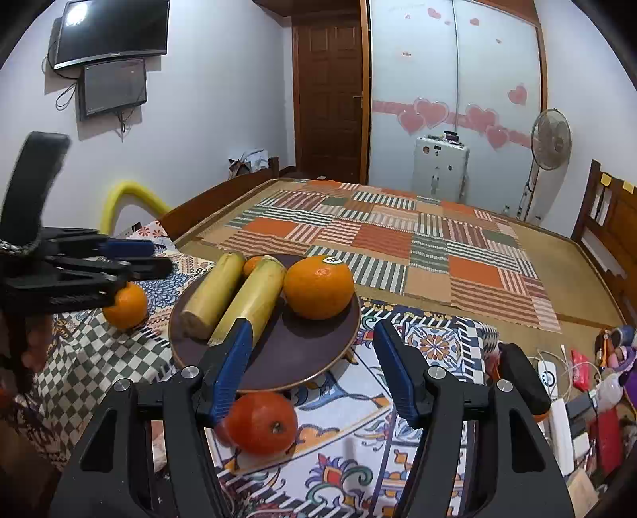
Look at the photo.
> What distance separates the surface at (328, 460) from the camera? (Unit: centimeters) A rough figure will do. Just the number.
13
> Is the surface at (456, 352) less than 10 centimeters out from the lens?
Nope
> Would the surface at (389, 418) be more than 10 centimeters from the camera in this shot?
Yep
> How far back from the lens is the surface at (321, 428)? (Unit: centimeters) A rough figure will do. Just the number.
16
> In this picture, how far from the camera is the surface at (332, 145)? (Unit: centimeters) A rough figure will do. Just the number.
247
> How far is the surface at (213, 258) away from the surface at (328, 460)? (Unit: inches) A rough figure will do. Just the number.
26
